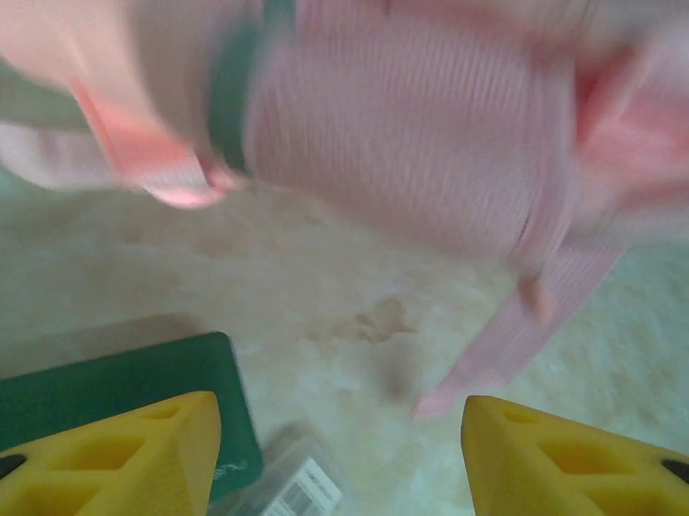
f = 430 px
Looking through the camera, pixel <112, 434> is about 72 millimetres away.
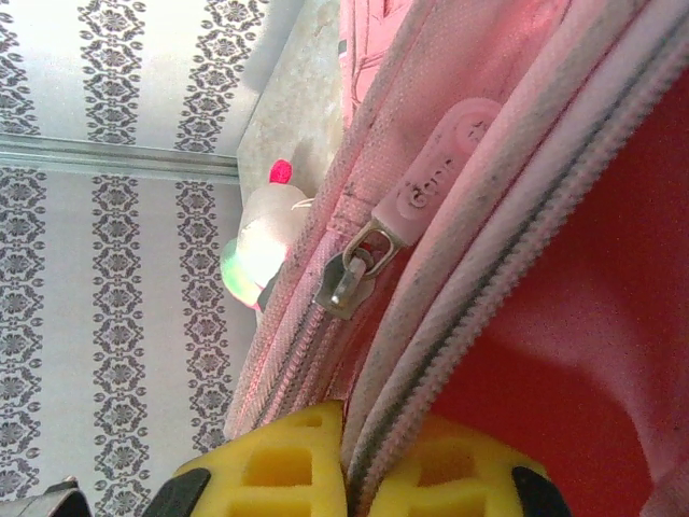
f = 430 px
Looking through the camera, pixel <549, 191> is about 61 millimetres away.
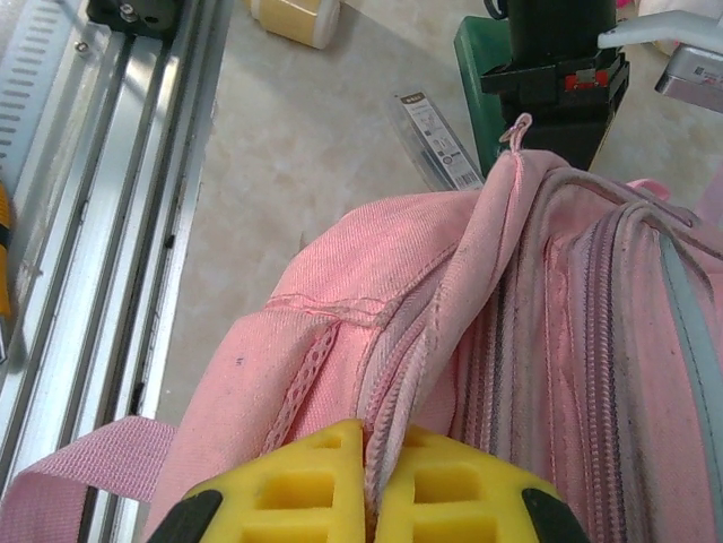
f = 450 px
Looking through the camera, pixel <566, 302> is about 137 millimetres away.
